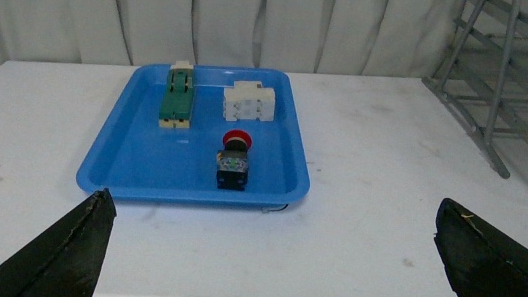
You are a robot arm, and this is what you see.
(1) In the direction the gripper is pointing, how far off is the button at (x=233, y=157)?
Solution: 12.1 in
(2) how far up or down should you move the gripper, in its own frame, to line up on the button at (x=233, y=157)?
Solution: down: 8.5 in
